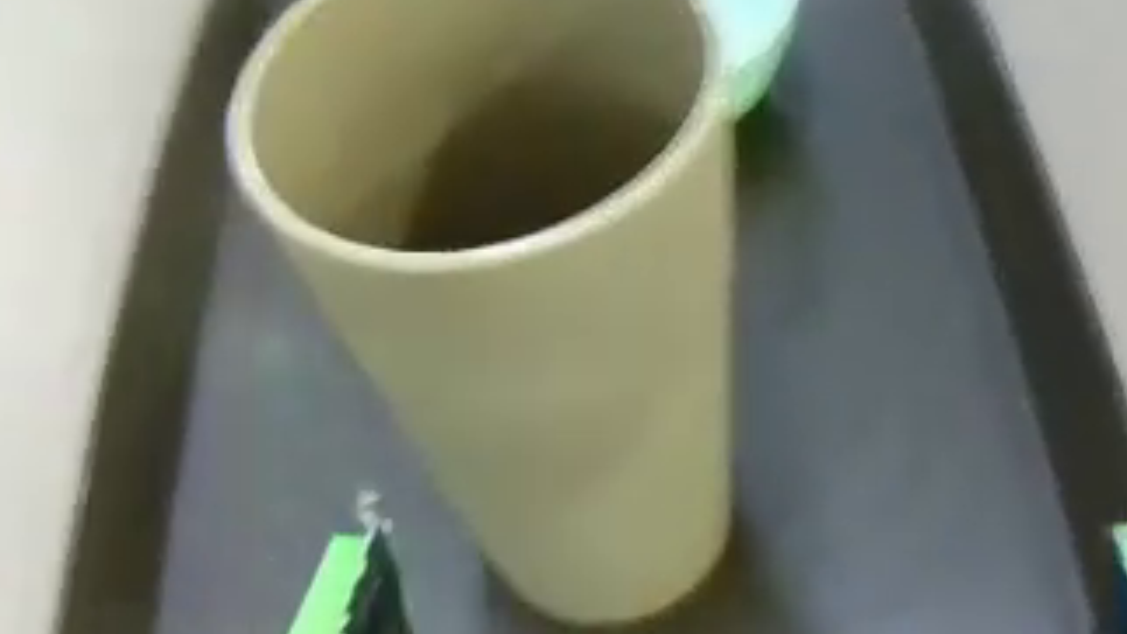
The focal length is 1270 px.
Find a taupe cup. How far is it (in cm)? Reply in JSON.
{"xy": [484, 148], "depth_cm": 27.7}
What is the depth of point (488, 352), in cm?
20.2
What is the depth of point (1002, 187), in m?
0.39
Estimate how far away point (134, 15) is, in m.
0.51
